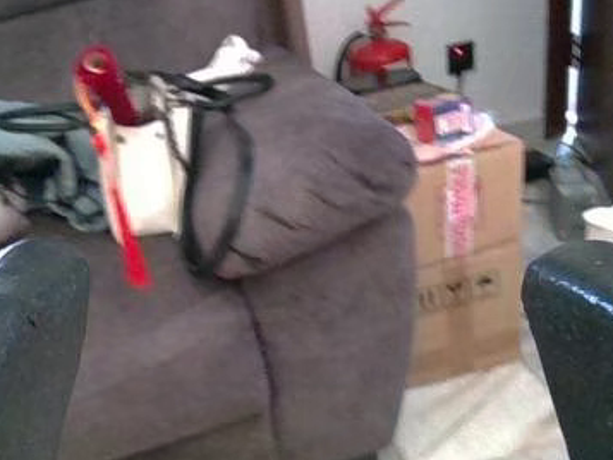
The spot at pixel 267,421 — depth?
36.6 in
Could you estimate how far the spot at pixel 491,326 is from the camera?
47.1 in
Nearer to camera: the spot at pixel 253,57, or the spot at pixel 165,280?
The spot at pixel 165,280
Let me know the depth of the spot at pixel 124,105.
31.6 in
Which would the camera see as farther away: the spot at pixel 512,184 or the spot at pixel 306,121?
The spot at pixel 512,184
